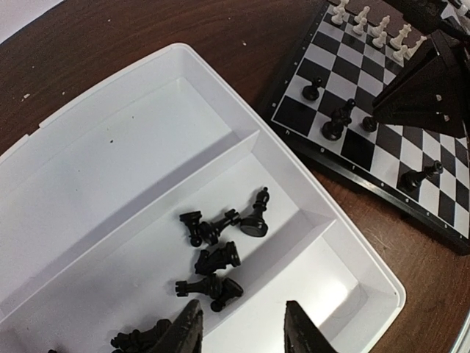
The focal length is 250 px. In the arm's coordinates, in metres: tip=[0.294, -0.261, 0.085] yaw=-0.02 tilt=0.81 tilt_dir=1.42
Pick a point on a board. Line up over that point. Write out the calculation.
Board: at (355, 70)
Going straight down, the gripper lands at: (231, 299)
Gap right in the image ≈ 0.132 m
Gap up in the image ≈ 0.220 m
Image right, in the arm's axes = (cos(yaw), sin(yaw)) = (cos(-0.02), sin(-0.02)) = (1.000, -0.020)
Image up, in the arm's axes = (-sin(yaw), cos(yaw)) = (0.020, 1.000)
Move = gap right * image right + gap up * image up = 0.132 * (1.000, -0.020) + 0.220 * (0.020, 1.000) = (0.136, 0.217) m
Target = tip + move = (0.294, -0.261) + (0.136, 0.217) = (0.430, -0.044) m
Distance to move = sqrt(0.136^2 + 0.217^2) = 0.256 m
Already lined up (within 0.02 m)? 0.256 >= 0.02, so no
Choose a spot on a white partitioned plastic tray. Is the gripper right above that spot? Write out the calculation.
White partitioned plastic tray: at (160, 143)
Going straight down, the gripper lands at: (231, 299)
Gap right in the image ≈ -0.058 m
Gap up in the image ≈ 0.114 m
Image right, in the arm's axes = (cos(yaw), sin(yaw)) = (cos(-0.02), sin(-0.02)) = (1.000, -0.020)
Image up, in the arm's axes = (-sin(yaw), cos(yaw)) = (0.020, 1.000)
Move = gap right * image right + gap up * image up = -0.058 * (1.000, -0.020) + 0.114 * (0.020, 1.000) = (-0.056, 0.115) m
Target = tip + move = (0.294, -0.261) + (-0.056, 0.115) = (0.238, -0.146) m
Distance to move = sqrt((-0.056)^2 + 0.115^2) = 0.128 m
Lined up (within 0.02 m)? 0.128 >= 0.02, so no
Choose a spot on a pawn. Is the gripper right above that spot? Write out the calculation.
Pawn: at (311, 93)
Going straight down, the gripper lands at: (231, 299)
Gap right in the image ≈ 0.066 m
Gap up in the image ≈ 0.164 m
Image right, in the arm's axes = (cos(yaw), sin(yaw)) = (cos(-0.02), sin(-0.02)) = (1.000, -0.020)
Image up, in the arm's axes = (-sin(yaw), cos(yaw)) = (0.020, 1.000)
Move = gap right * image right + gap up * image up = 0.066 * (1.000, -0.020) + 0.164 * (0.020, 1.000) = (0.069, 0.163) m
Target = tip + move = (0.294, -0.261) + (0.069, 0.163) = (0.363, -0.098) m
Distance to move = sqrt(0.069^2 + 0.163^2) = 0.177 m
Lined up (within 0.02 m)? 0.177 >= 0.02, so no
